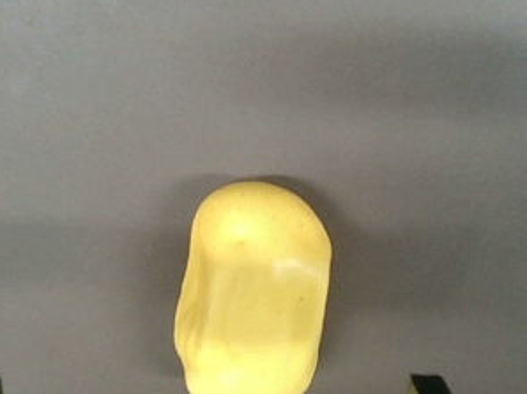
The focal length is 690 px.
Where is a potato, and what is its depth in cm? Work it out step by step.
Position in the image: (253, 297)
Opposite edges: (181, 288), (325, 312)
Apparent size = sqrt((325 - 181)**2 + (312 - 288)**2) = 146 px
Physical size ~ 5.1 cm
Distance from the camera = focal length * physical size / apparent size = 690 * 5.1 / 146 = 24.1 cm
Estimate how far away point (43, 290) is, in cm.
26.9
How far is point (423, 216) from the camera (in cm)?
26.2
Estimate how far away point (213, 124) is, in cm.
25.4
